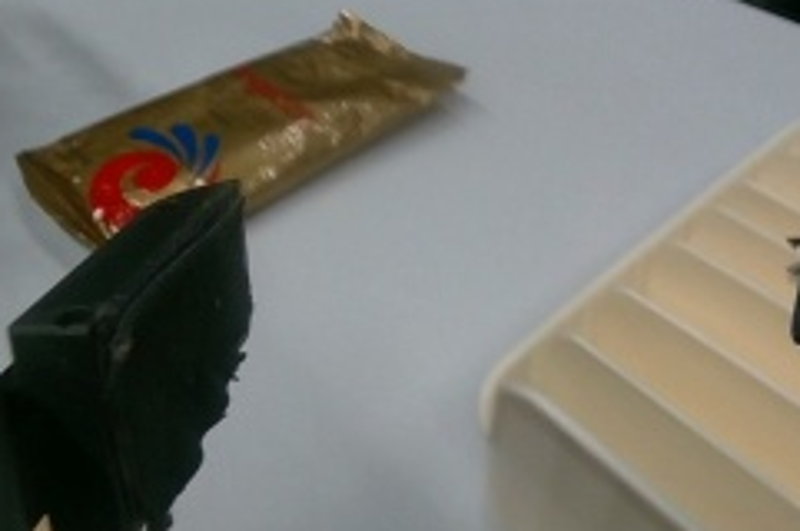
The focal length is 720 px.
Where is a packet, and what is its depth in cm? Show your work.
Pixel: (230, 127)
Edge pixels: (54, 218), (429, 57)
Size in the image = √((429 − 54)² + (218 − 57)²) = 408 px
Real size ≈ 19.3 cm
Distance = focal length × real size / size in the image = 720 × 19.3 / 408 = 34.1 cm
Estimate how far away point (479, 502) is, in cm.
22.1
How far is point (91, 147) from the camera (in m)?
0.306
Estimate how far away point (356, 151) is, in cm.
35.3
